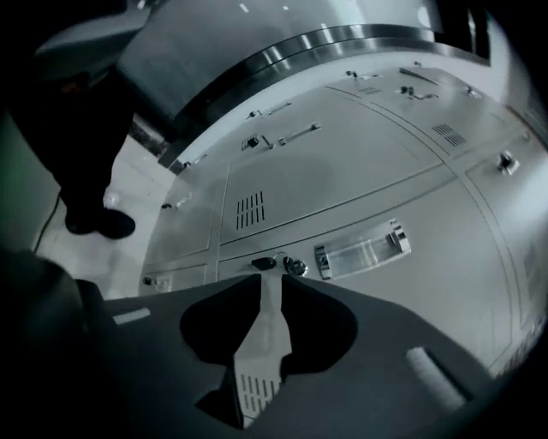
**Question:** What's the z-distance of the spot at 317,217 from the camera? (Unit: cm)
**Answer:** 18.0 centimeters

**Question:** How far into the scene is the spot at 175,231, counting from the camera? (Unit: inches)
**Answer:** 14.6 inches

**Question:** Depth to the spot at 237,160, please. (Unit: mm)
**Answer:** 372 millimeters

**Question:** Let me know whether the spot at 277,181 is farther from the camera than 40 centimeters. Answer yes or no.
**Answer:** no

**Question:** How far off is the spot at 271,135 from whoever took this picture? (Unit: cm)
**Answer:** 34.8 centimeters

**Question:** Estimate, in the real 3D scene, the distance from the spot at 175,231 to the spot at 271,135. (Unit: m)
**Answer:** 0.432 meters

